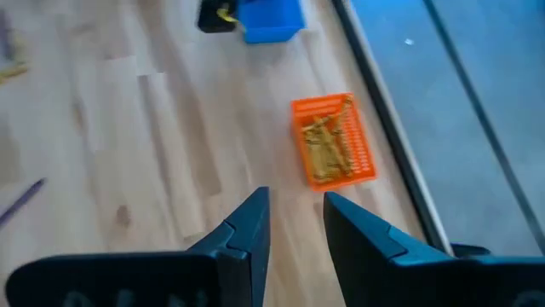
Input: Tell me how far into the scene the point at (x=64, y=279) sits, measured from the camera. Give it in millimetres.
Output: About 36 mm.
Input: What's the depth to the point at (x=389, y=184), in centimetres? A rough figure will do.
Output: That's 51 cm.
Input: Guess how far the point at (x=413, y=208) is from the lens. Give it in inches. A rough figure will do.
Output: Around 20 in.
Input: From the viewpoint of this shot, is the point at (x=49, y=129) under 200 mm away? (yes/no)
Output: no
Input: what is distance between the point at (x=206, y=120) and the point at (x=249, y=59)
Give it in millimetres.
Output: About 146 mm apart.
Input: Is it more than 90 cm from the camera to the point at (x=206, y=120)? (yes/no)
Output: no
